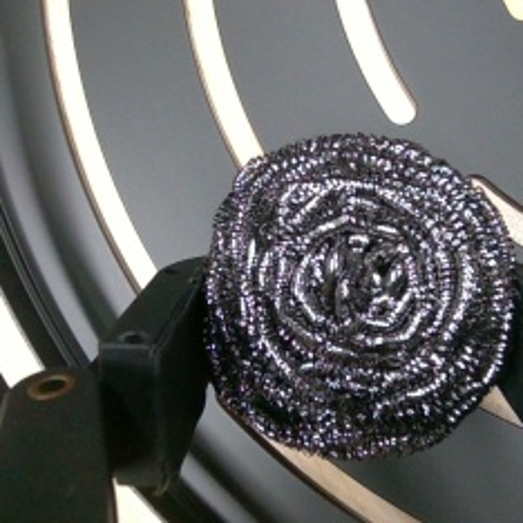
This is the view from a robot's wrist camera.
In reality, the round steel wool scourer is 2 inches wide.
